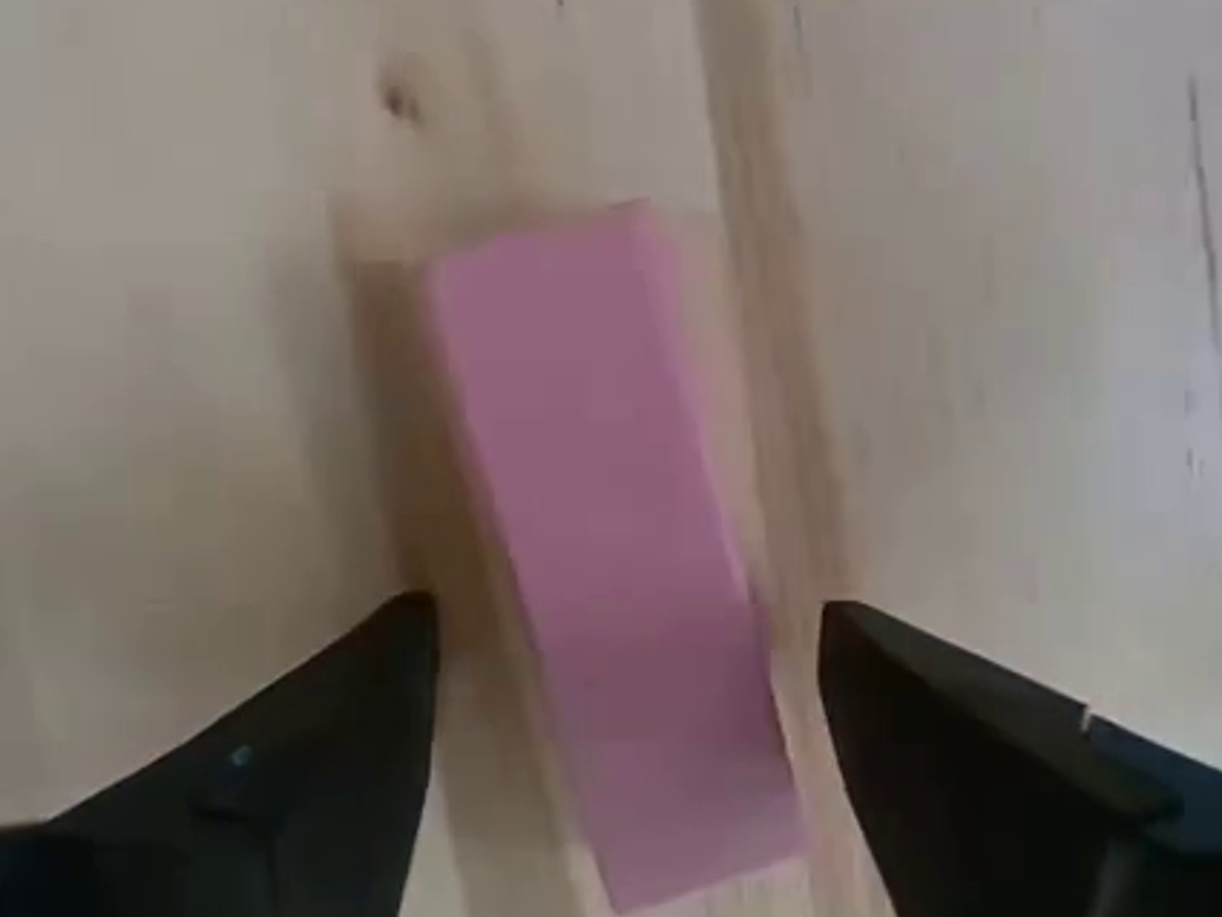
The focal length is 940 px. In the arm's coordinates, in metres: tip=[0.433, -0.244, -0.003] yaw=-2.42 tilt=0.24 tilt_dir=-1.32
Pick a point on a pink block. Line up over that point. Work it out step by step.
Pink block: at (613, 651)
Spot straight below the gripper: (651, 636)
Gap right in the image ≈ -0.007 m
Gap up in the image ≈ 0.003 m
Image right, in the arm's axes = (cos(yaw), sin(yaw)) = (cos(-2.42), sin(-2.42)) = (-0.751, -0.661)
Image up, in the arm's axes = (-sin(yaw), cos(yaw)) = (0.661, -0.751)
Move = gap right × image right + gap up × image up = -0.007 × (-0.751, -0.661) + 0.003 × (0.661, -0.751) = (0.007, 0.002) m
Goal = tip + move = (0.433, -0.244) + (0.007, 0.002) = (0.440, -0.242) m
Length of the move = √(0.007² + 0.002²) = 0.007 m
Lined up before moving (within 0.02 m)? 0.007 < 0.02, so yes
